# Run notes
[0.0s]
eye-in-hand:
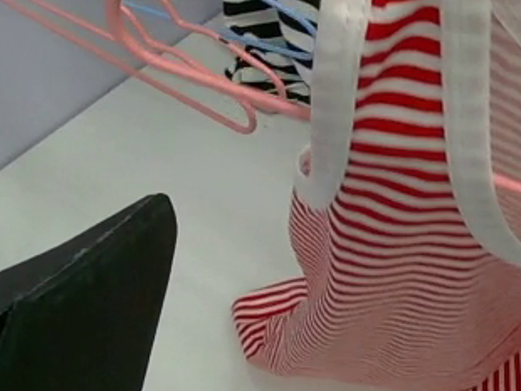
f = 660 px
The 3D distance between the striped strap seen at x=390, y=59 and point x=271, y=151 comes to 603 millimeters.
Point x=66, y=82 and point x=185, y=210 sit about 226 millimeters from each other.
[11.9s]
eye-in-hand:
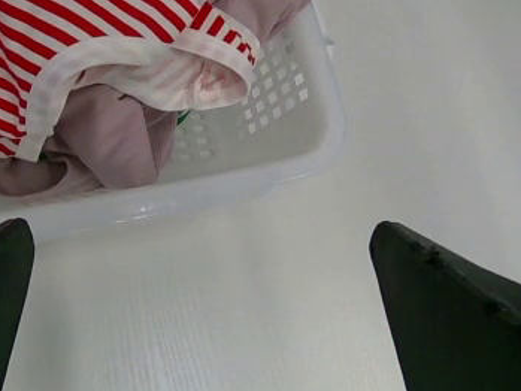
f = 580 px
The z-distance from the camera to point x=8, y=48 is 254 millimeters.
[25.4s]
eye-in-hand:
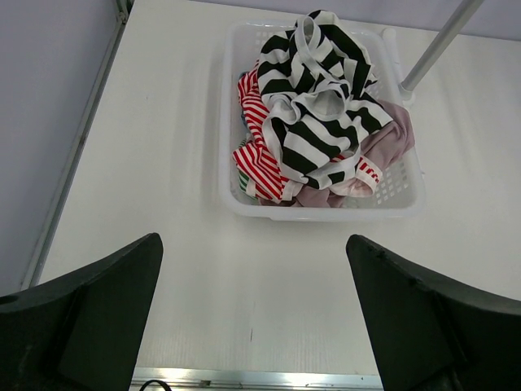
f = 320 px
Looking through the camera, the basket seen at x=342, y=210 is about 384 millimeters away.
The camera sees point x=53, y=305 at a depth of 69 millimeters.
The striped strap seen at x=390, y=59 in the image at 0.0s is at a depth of 155 millimeters.
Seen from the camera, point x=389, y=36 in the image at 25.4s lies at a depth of 665 millimeters.
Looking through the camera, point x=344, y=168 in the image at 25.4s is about 380 millimeters away.
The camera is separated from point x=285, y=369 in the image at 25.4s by 395 millimeters.
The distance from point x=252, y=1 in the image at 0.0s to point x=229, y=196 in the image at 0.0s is 237 millimeters.
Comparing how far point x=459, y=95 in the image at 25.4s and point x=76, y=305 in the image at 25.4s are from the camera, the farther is point x=459, y=95 in the image at 25.4s.
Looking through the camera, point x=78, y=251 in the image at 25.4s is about 430 millimeters away.
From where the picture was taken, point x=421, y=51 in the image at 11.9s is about 524 millimeters away.
